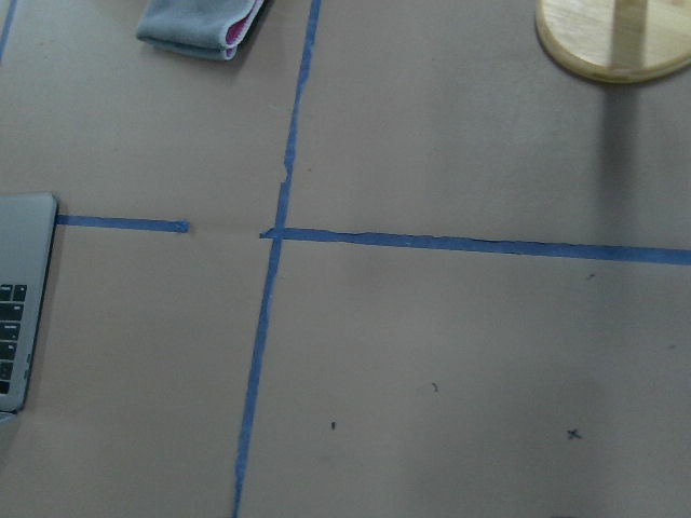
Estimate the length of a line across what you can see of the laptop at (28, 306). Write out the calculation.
Real span ≈ 18.8 cm
Endpoints: (28, 194), (28, 381)
Span in the image = 381 - 194 = 187 px
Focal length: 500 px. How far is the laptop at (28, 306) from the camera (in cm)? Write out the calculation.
Distance = focal length × real span / span in the image = 500 × 18.8 / 187 = 50.3 cm
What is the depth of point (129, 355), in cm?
44.5
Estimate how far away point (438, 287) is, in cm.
37.5
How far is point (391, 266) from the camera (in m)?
0.390
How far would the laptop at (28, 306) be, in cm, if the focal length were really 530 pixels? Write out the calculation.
Distance = focal length × real span / span in the image = 530 × 18.8 / 187 = 53.3 cm
